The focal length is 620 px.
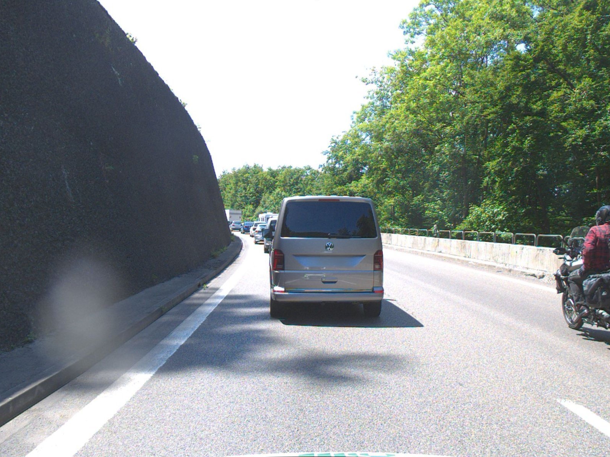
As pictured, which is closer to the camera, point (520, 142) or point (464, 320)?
point (464, 320)

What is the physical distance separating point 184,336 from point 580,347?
5.26m

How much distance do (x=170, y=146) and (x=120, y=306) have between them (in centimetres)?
1149

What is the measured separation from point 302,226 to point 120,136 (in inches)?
258

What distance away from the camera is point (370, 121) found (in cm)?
6453

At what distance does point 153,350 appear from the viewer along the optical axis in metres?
7.60

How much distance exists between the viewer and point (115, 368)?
21.9ft

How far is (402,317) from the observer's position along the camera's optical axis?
33.5 ft

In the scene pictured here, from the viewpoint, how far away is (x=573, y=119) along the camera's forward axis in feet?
82.1

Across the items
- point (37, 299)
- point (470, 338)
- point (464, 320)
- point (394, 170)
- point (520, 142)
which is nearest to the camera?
point (37, 299)

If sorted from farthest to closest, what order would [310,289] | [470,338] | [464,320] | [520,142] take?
[520,142] > [464,320] > [310,289] > [470,338]

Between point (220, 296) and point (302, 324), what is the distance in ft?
13.0

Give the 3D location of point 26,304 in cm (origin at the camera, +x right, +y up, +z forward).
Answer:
(-330, -86, 734)

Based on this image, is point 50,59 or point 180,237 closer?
point 50,59

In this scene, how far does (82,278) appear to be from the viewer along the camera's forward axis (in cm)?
934

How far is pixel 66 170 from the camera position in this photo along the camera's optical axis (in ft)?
32.3

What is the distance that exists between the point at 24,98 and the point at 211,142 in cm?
3571

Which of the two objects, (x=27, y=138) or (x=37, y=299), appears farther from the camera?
(x=27, y=138)

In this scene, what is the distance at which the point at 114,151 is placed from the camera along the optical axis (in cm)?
1322

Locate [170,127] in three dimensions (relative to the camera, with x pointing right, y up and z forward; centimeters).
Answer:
(-483, 349, 2223)

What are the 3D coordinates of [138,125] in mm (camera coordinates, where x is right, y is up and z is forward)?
(-4409, 2596, 16400)

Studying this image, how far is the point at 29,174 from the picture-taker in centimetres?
835

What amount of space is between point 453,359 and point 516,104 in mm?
26242
